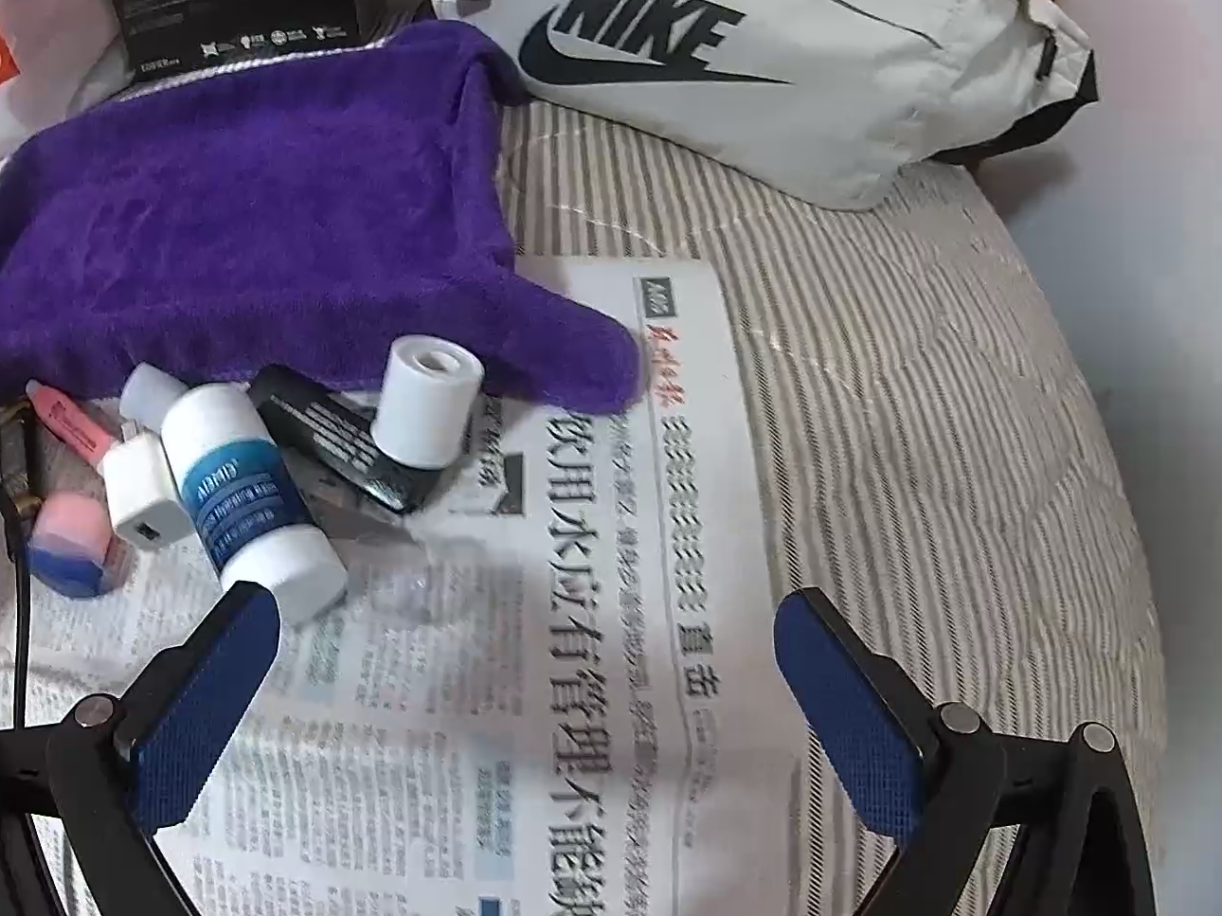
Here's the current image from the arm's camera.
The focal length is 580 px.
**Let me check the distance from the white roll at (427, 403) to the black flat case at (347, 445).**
1.4 in

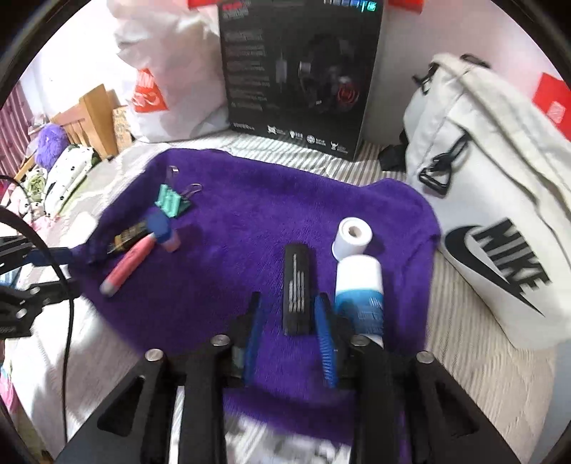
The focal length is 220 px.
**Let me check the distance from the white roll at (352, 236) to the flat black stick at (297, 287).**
2.4 in

